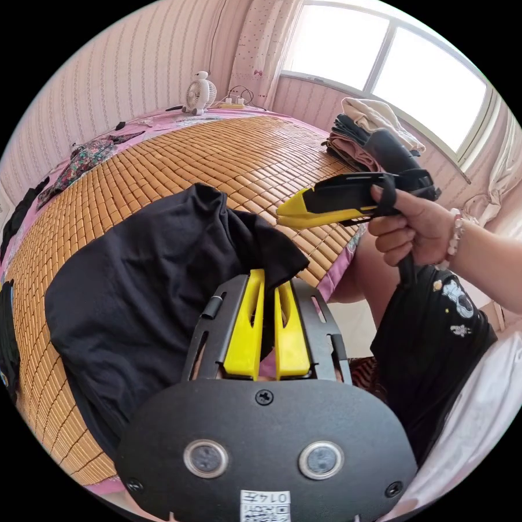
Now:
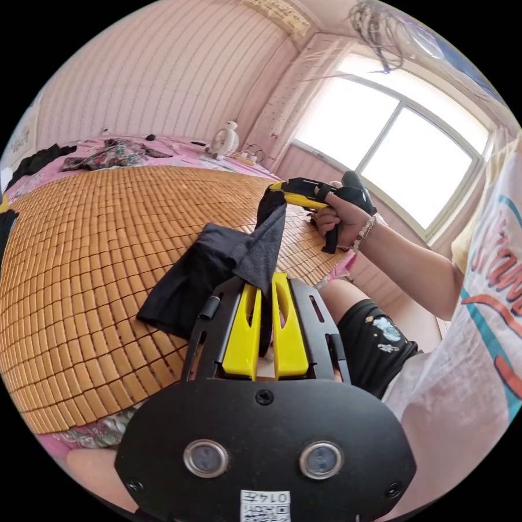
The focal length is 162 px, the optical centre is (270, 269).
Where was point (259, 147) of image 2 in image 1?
[244, 88]
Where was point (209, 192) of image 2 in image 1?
[190, 151]
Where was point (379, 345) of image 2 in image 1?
[452, 328]
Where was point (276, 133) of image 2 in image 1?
[259, 70]
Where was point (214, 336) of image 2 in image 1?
on the gripper
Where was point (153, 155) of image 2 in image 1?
[122, 141]
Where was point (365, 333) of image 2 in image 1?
[434, 306]
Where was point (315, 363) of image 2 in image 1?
on the gripper
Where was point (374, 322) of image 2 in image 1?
[444, 290]
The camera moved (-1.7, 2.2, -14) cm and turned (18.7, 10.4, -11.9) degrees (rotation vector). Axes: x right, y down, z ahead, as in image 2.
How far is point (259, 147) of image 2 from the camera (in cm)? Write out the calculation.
In image 1: (244, 88)
Lens distortion: too large to triangulate
Depth ≈ 186.7 cm
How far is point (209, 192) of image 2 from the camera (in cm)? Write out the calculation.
In image 1: (190, 151)
Lens distortion: too large to triangulate
Depth ≈ 62.6 cm
